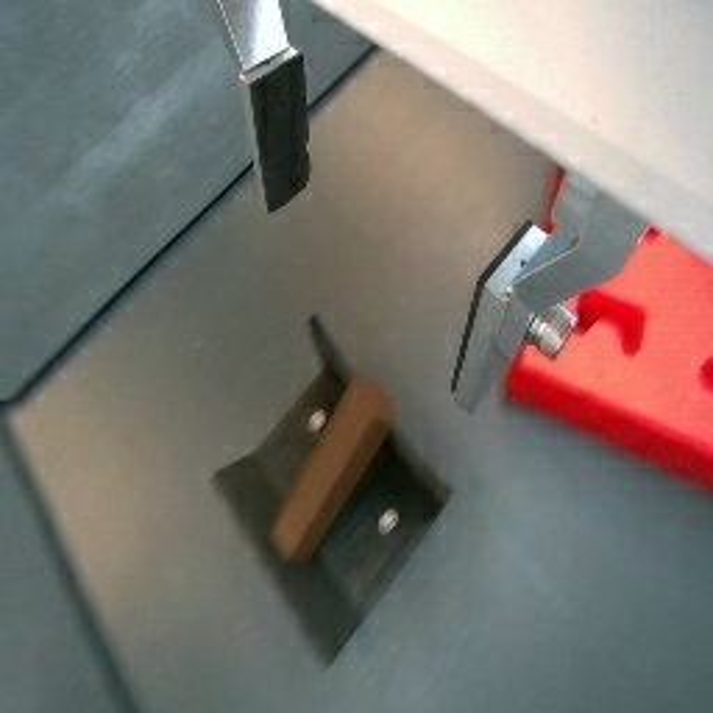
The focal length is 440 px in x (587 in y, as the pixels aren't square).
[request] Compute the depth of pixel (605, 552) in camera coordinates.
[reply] 29.5 centimeters.
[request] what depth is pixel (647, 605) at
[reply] 28.4 centimeters.
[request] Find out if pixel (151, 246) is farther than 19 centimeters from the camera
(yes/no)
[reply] Yes.
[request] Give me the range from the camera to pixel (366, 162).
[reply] 40.2 centimeters.
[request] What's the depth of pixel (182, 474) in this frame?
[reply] 33.7 centimeters.
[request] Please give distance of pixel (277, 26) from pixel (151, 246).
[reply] 29.1 centimeters.
